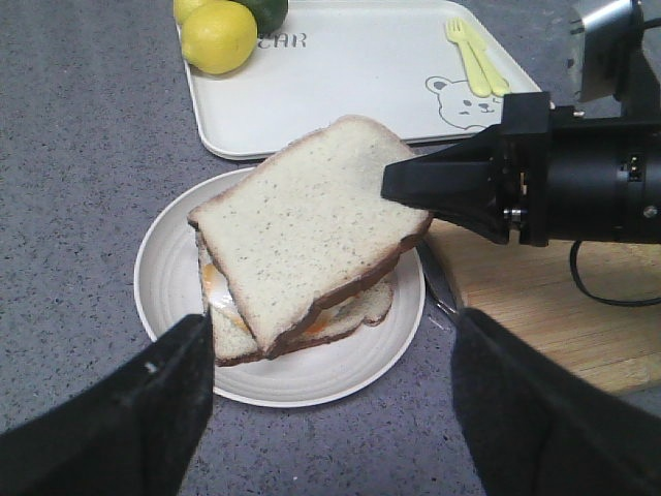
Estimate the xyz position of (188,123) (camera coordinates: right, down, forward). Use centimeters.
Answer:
(-13.3, -9.4, 47.2)

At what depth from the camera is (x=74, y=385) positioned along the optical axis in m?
0.30

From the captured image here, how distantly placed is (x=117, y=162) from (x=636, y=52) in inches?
14.79

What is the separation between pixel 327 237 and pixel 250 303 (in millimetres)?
57

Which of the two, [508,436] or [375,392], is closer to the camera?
[508,436]

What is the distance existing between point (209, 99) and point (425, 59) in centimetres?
26.4

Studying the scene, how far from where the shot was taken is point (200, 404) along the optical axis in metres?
0.10

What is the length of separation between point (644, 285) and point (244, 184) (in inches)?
12.58

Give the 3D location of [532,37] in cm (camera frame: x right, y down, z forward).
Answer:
(26.7, -24.9, 67.9)

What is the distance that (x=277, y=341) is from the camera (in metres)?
0.27

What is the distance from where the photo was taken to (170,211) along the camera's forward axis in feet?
1.21

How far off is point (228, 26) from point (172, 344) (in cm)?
45.4

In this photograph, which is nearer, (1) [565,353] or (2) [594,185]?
(2) [594,185]

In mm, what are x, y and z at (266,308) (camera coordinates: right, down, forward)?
(-35, 46, 277)

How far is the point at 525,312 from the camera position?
0.37 m

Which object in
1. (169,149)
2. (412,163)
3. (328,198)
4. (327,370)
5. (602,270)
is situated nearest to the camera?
(412,163)

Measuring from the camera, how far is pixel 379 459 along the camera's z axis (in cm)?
30.3

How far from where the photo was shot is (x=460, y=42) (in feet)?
2.06

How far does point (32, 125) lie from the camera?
444mm

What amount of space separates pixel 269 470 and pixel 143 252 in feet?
0.53

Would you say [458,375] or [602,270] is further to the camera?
[602,270]

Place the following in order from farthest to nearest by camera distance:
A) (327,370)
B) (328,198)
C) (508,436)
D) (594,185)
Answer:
(327,370) > (328,198) > (594,185) > (508,436)

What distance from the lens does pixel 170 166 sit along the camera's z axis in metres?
0.43
